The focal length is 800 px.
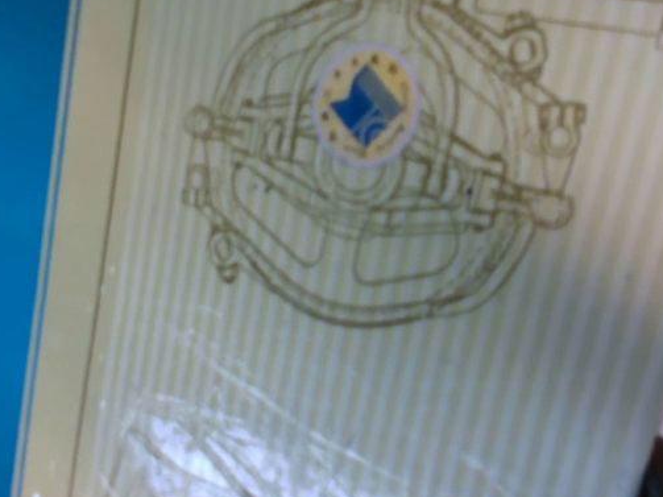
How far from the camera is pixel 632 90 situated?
0.111m

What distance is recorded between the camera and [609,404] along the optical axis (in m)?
0.115

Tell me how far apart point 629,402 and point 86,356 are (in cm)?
10.4

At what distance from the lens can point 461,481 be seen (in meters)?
0.124

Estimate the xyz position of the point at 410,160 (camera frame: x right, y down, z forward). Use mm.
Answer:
(12, -14, 124)

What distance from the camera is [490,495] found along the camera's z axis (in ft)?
0.401

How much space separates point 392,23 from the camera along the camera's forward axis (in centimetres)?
12.4

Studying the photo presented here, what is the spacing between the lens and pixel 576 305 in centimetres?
11.5

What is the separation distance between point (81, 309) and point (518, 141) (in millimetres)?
94

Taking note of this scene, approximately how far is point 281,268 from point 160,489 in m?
0.050

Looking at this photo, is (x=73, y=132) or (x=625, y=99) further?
(x=73, y=132)

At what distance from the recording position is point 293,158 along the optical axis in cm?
13.4

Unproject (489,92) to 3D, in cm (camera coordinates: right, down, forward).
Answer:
(2.3, -2.3, 11.9)

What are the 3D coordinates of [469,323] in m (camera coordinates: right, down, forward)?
(0.021, 0.012, 0.123)

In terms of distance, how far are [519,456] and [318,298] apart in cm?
4.1

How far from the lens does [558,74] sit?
0.376ft

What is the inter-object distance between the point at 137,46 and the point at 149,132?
0.015 m

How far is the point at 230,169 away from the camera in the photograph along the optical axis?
0.461 ft

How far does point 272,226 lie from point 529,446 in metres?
0.055
